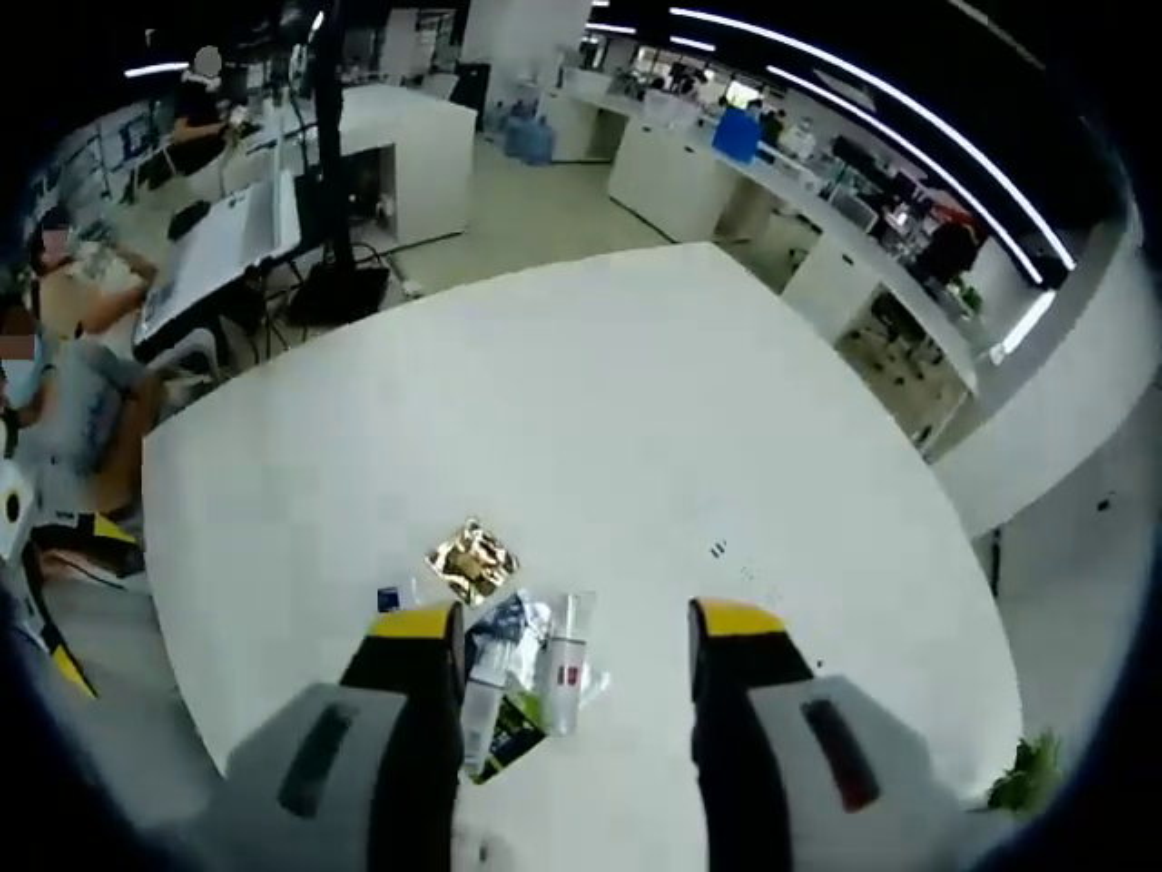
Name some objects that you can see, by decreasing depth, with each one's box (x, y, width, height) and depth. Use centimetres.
1. blue water jug: [483, 100, 25, 42], 274.6 cm
2. blue water jug: [525, 116, 31, 49], 259.9 cm
3. white cabinet: [537, 91, 60, 71], 251.1 cm
4. blue water jug: [503, 114, 29, 46], 249.7 cm
5. white cabinet: [608, 122, 131, 120], 208.4 cm
6. blue box: [712, 107, 49, 57], 171.1 cm
7. white cabinet: [783, 234, 98, 111], 156.2 cm
8. white cabinet: [394, 100, 80, 145], 134.6 cm
9. gold foil wrapper: [427, 518, 92, 89], 31.3 cm
10. clear plastic tube: [541, 594, 53, 142], 26.2 cm
11. green black packet: [472, 690, 75, 95], 23.7 cm
12. clear plastic tube: [461, 639, 51, 137], 23.2 cm

